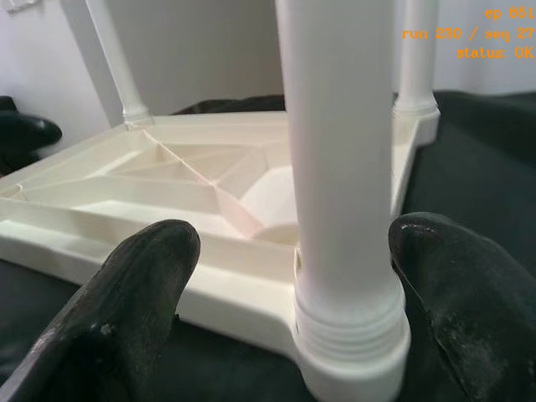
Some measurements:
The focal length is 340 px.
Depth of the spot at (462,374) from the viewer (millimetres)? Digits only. 66
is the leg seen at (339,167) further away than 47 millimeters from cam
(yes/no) Yes.
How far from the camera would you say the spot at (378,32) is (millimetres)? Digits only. 103
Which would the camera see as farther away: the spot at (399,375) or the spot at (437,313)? spot at (399,375)
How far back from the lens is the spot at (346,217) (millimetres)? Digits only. 121
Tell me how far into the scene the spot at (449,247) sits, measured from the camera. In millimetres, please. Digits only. 74
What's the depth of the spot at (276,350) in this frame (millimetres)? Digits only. 185
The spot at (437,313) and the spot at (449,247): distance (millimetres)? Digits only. 15
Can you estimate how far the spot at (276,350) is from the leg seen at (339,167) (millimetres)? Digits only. 118
